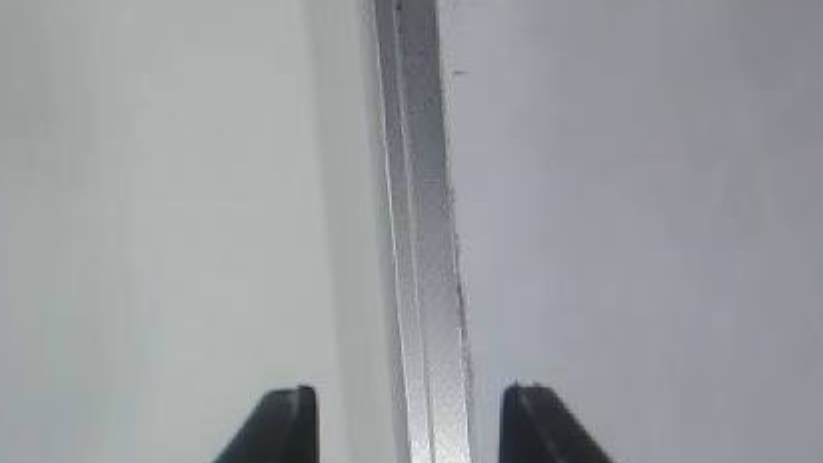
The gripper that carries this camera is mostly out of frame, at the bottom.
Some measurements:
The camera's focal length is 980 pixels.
How far would my fingertips travel in a straight line to get to the frame rail?
a: 38.8 cm b: 76.2 cm c: 19.8 cm
-> c
